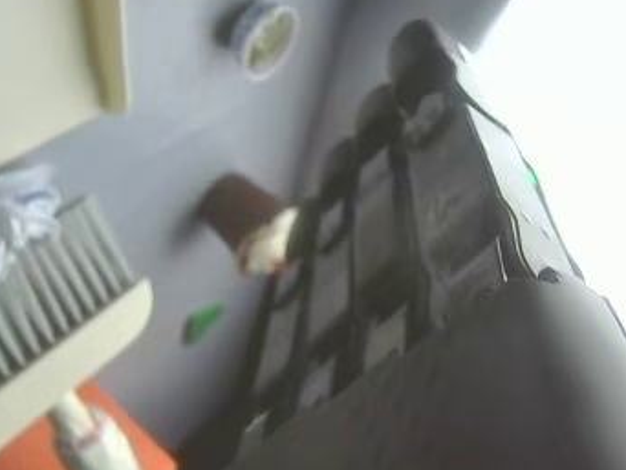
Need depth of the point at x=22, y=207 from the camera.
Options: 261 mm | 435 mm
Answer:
261 mm
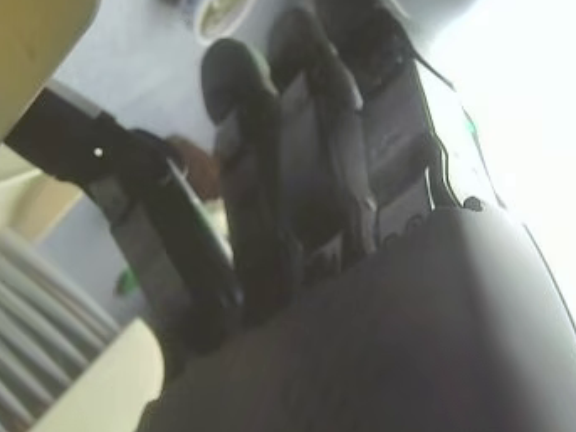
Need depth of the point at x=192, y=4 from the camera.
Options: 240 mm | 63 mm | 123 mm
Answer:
240 mm
